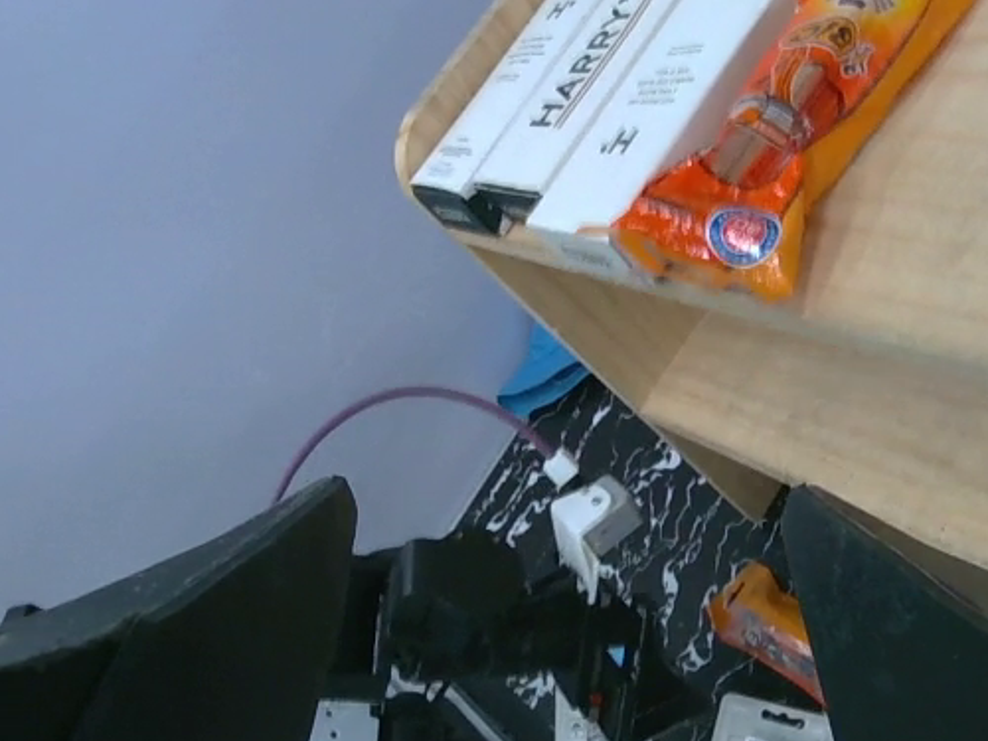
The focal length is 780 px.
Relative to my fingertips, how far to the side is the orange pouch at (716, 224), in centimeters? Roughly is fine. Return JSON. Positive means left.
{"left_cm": -5}
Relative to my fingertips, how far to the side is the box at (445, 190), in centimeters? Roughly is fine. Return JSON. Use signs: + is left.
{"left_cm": 6}
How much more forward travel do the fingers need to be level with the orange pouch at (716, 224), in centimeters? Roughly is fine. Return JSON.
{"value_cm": 13}
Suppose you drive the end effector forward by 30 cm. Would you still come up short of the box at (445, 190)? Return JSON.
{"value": false}
